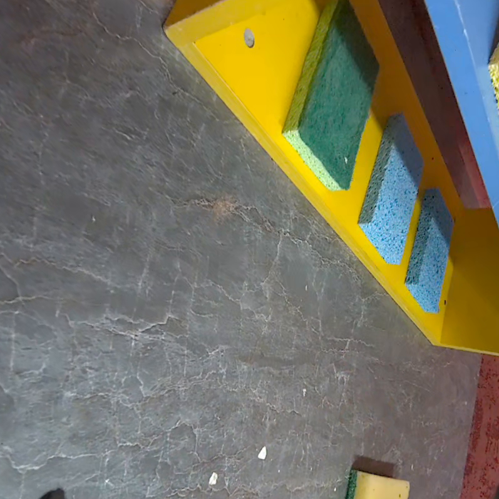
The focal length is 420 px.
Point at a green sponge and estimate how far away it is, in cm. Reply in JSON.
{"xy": [332, 98], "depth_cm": 30.2}
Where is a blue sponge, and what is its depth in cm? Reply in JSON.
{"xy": [387, 211], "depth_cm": 39.5}
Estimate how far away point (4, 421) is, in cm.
17.5
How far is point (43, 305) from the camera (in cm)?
18.5
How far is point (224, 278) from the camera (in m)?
0.270
